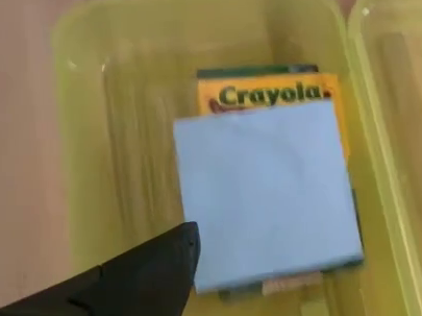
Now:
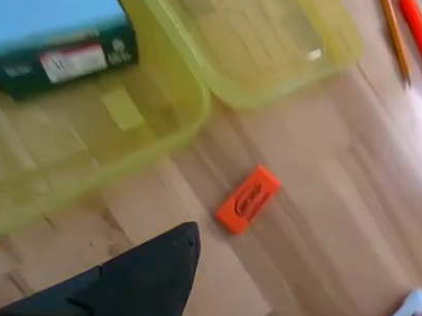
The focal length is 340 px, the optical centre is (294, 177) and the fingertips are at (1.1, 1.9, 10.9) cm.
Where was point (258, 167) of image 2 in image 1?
out of view
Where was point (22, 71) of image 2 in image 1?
[242, 291]
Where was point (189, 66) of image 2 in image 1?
out of view
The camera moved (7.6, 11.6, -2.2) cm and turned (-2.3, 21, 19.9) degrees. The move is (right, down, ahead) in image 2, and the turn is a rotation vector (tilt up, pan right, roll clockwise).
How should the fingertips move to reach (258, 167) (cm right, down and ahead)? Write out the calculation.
Match in image 1: out of view, so can't triangulate
Depth ~ 22.8 cm
Right of the camera = (x - centre x) * depth / focal length = (258 - 294) * 22.8 / 340 = -2.4 cm
Down from the camera = (y - centre y) * depth / focal length = (167 - 177) * 22.8 / 340 = -0.7 cm
Offset = (right, down, depth) - fingertips = (-2.4, -0.7, 22.8) - (1.1, 1.9, 10.9) = (-3.5, -2.6, 11.9) cm
Is that point where the fingertips would close? no
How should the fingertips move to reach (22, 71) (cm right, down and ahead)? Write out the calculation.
Match in image 1: (242, 291)
Lens distortion: small
With the camera's turn undone = (242, 291) rotated by (2.3, -21, -19.9) degrees = (152, 322)
Disparity in y = 322 - 71 = 251 px
Pixels from centre = 322 - 177 = 145 px
Depth = (focal length * move down - pixels from centre * move ahead) / disparity = (340 * 11.6 - 145 * (-2.2)) / 251 = (3944 - (-319)) / 251 = 4263 / 251 = 17.0 cm
Right of the camera ~ -13.8 cm
Down from the camera ~ -5.4 cm
Offset = (right, down, depth) - fingertips = (-13.8, -5.4, 17.0) - (1.1, 1.9, 10.9) = (-14.9, -7.3, 6.1) cm
Is that point where the fingertips would close? no
